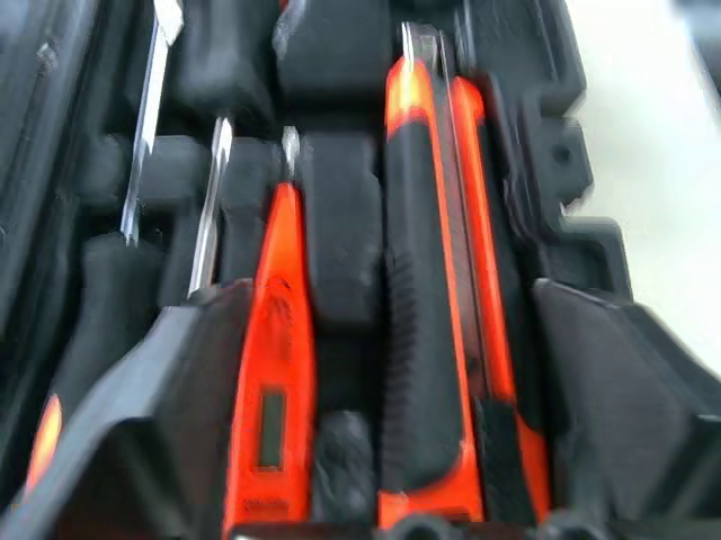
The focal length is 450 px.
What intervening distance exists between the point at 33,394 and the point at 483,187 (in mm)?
119

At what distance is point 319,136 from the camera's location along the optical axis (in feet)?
0.399

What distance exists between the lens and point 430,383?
92 mm

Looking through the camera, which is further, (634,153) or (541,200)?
(634,153)

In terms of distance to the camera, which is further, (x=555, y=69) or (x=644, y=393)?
(x=555, y=69)

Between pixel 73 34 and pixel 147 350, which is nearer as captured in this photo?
pixel 147 350

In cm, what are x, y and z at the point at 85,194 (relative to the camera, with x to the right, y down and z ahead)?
(-7.4, -2.1, 11.9)

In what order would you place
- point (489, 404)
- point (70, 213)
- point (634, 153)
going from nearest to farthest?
point (489, 404) < point (70, 213) < point (634, 153)

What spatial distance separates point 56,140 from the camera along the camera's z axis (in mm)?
119

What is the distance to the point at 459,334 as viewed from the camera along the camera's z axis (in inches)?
3.78

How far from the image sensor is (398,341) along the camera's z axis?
0.100 metres

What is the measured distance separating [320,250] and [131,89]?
0.085 meters

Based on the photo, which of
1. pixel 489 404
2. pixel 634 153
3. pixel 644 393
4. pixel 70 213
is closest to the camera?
pixel 644 393

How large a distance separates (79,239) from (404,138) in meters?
0.088

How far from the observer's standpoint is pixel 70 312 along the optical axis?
110 millimetres

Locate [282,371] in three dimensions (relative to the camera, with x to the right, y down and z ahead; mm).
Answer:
(-17, 22, 100)

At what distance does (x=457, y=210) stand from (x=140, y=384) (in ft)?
0.258

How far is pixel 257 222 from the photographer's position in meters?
0.116

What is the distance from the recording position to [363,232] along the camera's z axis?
0.111 m

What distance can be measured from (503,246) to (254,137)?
7.7 cm

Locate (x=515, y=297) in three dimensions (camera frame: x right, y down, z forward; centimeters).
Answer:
(3.7, 0.6, 10.7)

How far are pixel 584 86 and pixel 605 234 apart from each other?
4.2 cm

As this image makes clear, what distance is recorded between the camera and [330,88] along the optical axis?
0.438 feet
